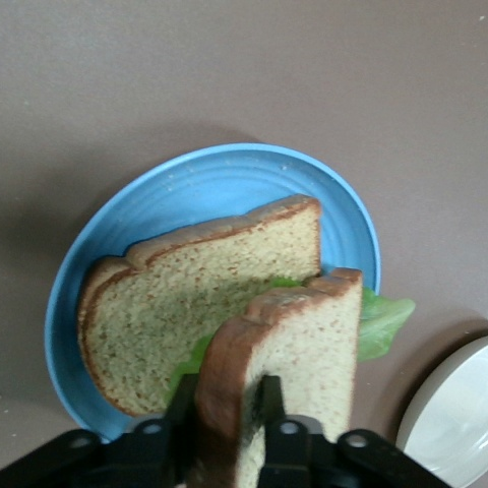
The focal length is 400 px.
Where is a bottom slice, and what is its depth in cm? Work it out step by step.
Position in the image: (182, 305)
Edge pixels: (90, 373), (286, 198)
Apparent span = √((286 − 90)² + (373 − 198)²) = 263 px
True span ≈ 14.2 cm
Distance = focal length × true span ÷ apparent span = 400 × 14.2 ÷ 263 = 21.6 cm
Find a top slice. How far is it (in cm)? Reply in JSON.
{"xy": [293, 377], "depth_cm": 16.4}
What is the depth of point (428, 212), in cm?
29.8
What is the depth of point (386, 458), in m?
0.10
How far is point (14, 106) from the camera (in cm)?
16.8
